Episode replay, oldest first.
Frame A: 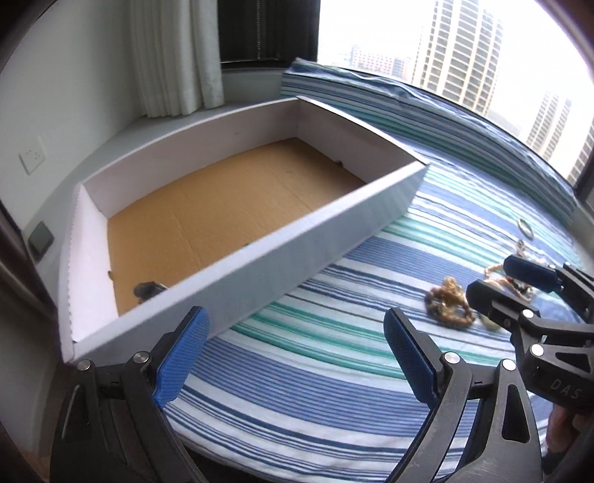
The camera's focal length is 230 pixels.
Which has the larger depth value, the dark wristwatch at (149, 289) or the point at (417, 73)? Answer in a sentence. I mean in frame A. Of the dark wristwatch at (149, 289) and the point at (417, 73), the more distant from the viewpoint is the point at (417, 73).
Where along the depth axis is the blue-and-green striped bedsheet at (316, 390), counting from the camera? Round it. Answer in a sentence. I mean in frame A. The blue-and-green striped bedsheet at (316, 390) is at a depth of 0.19 m.
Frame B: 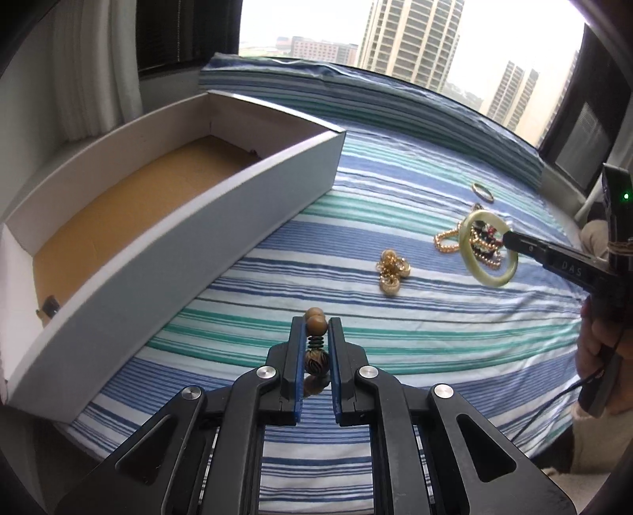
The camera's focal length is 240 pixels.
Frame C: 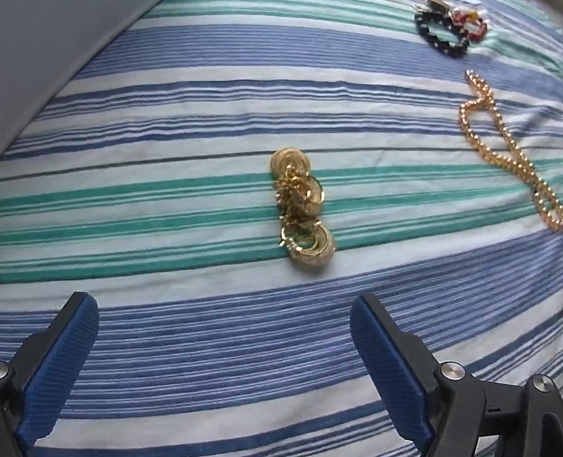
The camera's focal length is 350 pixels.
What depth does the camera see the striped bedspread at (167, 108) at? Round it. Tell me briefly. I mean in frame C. The depth of the striped bedspread at (167, 108) is 0.19 m.
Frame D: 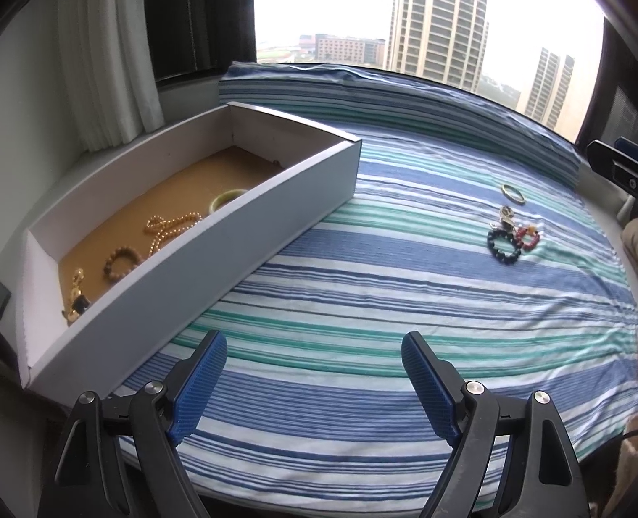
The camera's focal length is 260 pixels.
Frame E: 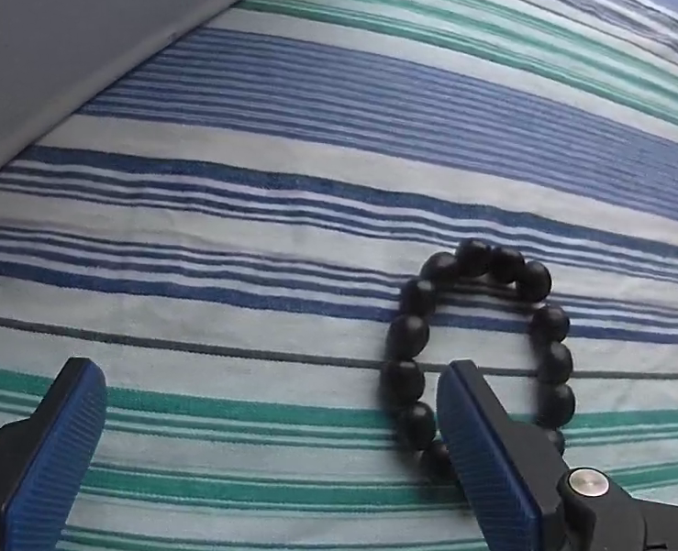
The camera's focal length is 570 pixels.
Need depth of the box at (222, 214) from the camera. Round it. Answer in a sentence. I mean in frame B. Looking through the camera, the box at (222, 214) is about 0.20 m away.
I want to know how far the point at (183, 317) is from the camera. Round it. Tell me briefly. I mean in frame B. The depth of the point at (183, 317) is 0.21 m.
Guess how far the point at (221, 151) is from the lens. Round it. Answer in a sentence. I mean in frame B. The camera is separated from the point at (221, 151) by 0.39 m.
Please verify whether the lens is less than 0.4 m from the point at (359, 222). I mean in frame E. yes
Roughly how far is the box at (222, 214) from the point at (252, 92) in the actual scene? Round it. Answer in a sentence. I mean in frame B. The 3D distance between the box at (222, 214) and the point at (252, 92) comes to 0.52 m.
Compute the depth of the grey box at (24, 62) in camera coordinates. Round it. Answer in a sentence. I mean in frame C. The distance from the camera to the grey box at (24, 62) is 0.14 m.
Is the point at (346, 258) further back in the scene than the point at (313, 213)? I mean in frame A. yes
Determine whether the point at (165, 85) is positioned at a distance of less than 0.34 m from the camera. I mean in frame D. no
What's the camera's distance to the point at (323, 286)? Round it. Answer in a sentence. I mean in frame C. The camera sees the point at (323, 286) at a depth of 0.17 m.
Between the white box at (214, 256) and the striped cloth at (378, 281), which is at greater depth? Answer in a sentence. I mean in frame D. Of the white box at (214, 256) and the striped cloth at (378, 281), the one with the larger depth is the striped cloth.
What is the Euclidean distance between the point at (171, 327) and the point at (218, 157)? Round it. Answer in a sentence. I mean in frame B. The point at (171, 327) and the point at (218, 157) are 0.30 m apart.
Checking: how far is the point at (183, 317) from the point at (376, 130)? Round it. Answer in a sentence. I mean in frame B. The distance of the point at (183, 317) from the point at (376, 130) is about 0.58 m.
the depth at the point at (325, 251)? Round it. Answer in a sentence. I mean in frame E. Seen from the camera, the point at (325, 251) lies at a depth of 0.17 m.
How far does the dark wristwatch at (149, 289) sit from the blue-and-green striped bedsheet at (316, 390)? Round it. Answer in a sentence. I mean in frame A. distance from the blue-and-green striped bedsheet at (316, 390) to the dark wristwatch at (149, 289) is roughly 0.20 m
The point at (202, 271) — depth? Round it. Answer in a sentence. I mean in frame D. Measured from the camera, the point at (202, 271) is 0.23 m away.
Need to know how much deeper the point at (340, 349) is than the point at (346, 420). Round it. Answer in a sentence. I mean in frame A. Along the depth axis, the point at (340, 349) lies beyond the point at (346, 420) by 0.05 m.
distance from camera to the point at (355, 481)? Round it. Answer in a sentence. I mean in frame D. Relative to the camera, the point at (355, 481) sits at a depth of 0.16 m.
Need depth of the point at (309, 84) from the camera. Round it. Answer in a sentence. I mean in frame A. The point at (309, 84) has a depth from the camera of 0.54 m.
